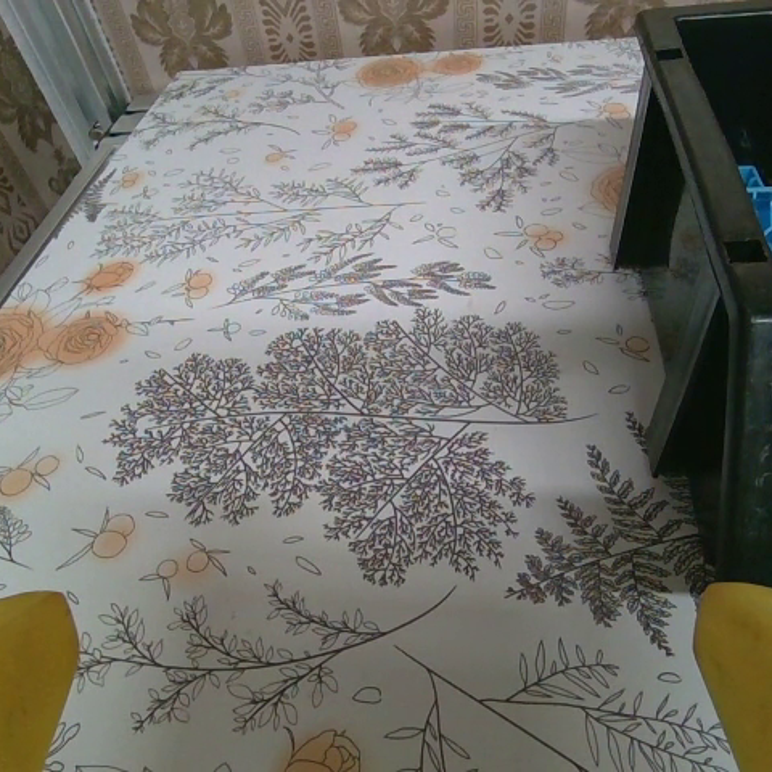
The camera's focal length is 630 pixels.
The gripper should point straight at the black container at (755, 372). How far must it move in each in-plane direction? 7.1 cm to the right, then 2.3 cm up.
How far does the camera sit from the black container at (755, 372)? Approximately 11.9 cm.
